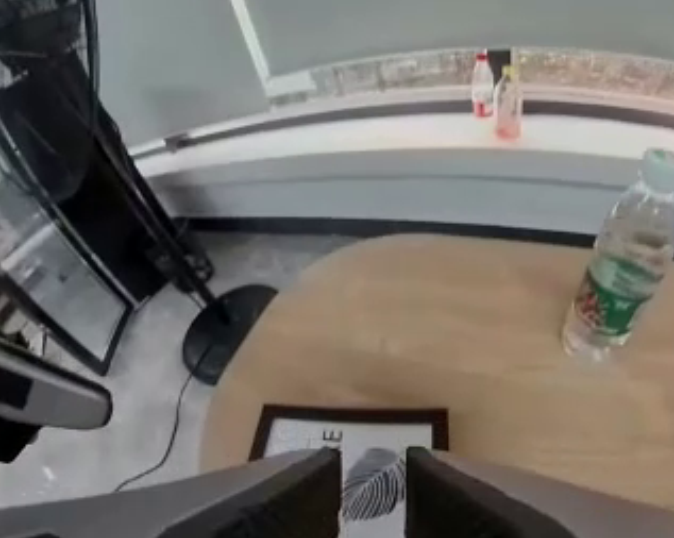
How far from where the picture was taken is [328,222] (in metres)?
1.45

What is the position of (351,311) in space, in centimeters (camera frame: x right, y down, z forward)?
(2.1, 6.0, 45.4)

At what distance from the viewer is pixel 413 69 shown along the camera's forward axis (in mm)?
1241

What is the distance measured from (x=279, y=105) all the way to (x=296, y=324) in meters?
1.34

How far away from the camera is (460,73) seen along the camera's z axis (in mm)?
1178

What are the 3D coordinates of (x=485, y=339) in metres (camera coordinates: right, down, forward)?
(0.181, 0.085, 0.362)

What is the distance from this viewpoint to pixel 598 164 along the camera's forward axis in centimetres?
76.4

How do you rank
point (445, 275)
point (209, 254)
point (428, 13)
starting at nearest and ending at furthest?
1. point (445, 275)
2. point (428, 13)
3. point (209, 254)

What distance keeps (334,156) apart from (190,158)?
890mm

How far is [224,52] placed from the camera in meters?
1.23

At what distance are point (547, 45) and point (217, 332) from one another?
1515 millimetres

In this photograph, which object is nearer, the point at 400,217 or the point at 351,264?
the point at 351,264

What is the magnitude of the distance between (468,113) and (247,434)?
124.9 cm

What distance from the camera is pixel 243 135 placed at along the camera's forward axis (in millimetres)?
1587

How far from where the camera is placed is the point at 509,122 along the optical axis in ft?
2.81

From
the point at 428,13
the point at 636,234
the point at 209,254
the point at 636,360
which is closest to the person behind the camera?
the point at 636,234

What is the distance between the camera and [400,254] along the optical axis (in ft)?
1.69

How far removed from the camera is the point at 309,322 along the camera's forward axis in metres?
0.46

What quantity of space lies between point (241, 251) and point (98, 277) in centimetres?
73.3

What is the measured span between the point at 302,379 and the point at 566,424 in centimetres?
30.8

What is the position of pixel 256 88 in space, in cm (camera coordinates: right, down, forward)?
(-36.2, -78.8, 131.2)

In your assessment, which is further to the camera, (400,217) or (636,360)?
(400,217)

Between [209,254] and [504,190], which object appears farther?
[209,254]
